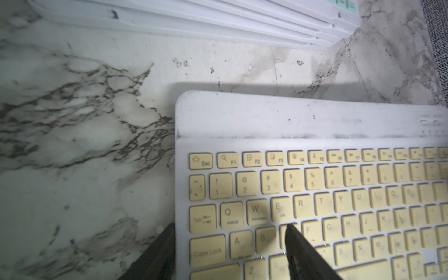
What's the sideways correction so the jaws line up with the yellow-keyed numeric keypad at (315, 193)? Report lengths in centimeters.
Estimate: 5.7 centimeters right.

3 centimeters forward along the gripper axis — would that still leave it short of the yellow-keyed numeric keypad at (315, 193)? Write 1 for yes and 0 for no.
0

